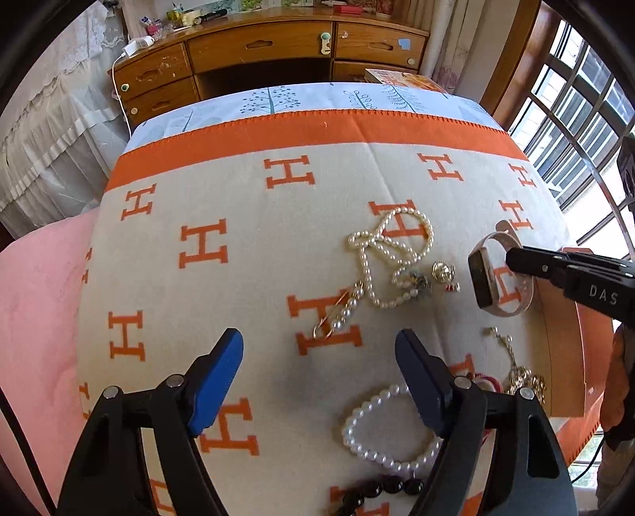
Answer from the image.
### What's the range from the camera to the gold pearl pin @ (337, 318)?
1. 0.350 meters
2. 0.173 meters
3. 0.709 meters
2

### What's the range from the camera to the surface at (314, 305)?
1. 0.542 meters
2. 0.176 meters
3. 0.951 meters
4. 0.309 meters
2

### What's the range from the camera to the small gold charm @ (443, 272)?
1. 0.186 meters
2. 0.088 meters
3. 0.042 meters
1

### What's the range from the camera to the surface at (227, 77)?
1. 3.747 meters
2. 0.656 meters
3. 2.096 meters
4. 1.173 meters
2

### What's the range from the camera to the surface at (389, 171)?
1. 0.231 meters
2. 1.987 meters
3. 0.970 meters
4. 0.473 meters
1

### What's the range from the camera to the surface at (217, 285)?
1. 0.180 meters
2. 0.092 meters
1

